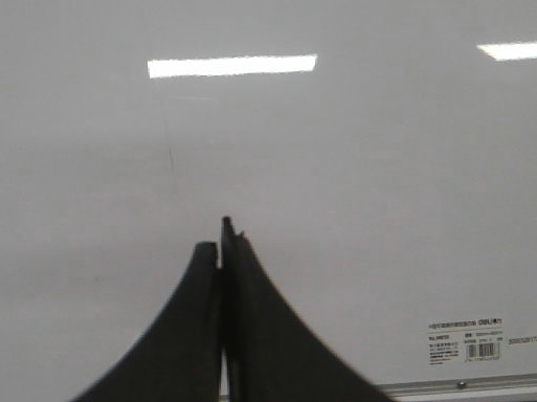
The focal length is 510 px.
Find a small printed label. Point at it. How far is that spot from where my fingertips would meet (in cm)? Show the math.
Where the fingertips would meet: at (228, 280), depth: about 11.7 cm
Small printed label: at (475, 339), depth: about 34.2 cm
Forward = object depth - fingertip depth = 34.2 - 11.7 = 22.5 cm
Right of the fingertips: about 16.8 cm
Down from the fingertips: about 10.0 cm
Straight-line distance = sqrt(forward^2 + right^2 + down^2) = sqrt(22.5^2 + 16.8^2 + 10.0^2) = 29.8 cm
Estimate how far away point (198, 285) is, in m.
0.091
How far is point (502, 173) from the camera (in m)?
0.329
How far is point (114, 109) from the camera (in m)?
0.314
